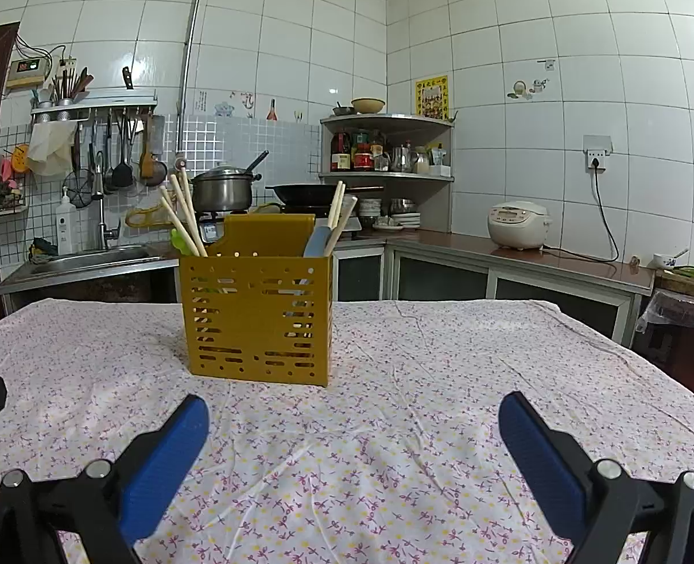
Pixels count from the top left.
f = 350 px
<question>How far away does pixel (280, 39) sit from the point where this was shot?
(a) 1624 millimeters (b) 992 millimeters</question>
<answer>a</answer>
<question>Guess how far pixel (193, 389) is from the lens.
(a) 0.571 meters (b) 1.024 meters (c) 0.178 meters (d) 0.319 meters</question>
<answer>d</answer>
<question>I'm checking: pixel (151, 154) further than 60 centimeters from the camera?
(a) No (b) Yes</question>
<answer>b</answer>
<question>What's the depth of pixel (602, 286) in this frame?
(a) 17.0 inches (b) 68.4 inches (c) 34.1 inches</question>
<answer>c</answer>
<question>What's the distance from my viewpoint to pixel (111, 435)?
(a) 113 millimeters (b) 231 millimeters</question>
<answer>b</answer>
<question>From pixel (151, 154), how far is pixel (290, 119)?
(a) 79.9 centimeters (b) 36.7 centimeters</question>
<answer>a</answer>
